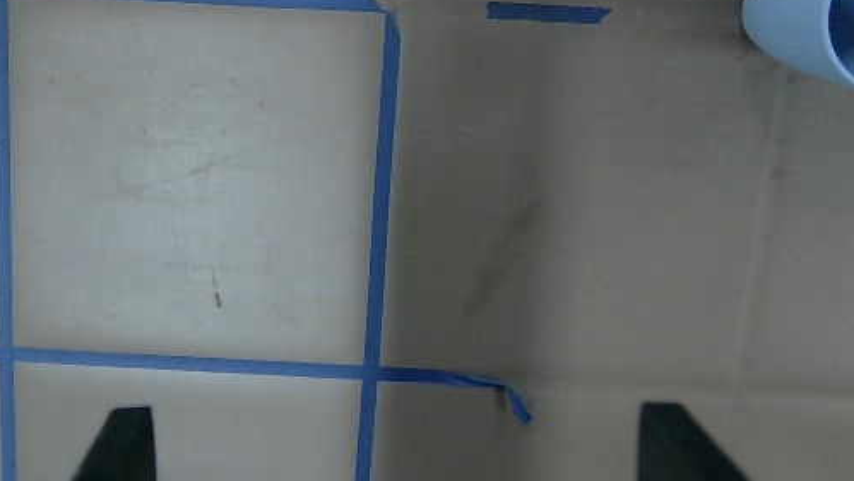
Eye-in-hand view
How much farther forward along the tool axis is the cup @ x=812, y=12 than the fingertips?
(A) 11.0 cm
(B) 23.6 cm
(B)
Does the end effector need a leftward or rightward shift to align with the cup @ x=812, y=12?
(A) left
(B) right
(B)
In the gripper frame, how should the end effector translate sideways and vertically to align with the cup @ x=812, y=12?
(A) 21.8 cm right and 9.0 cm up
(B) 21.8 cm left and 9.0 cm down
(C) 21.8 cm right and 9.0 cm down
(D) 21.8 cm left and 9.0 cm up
(A)
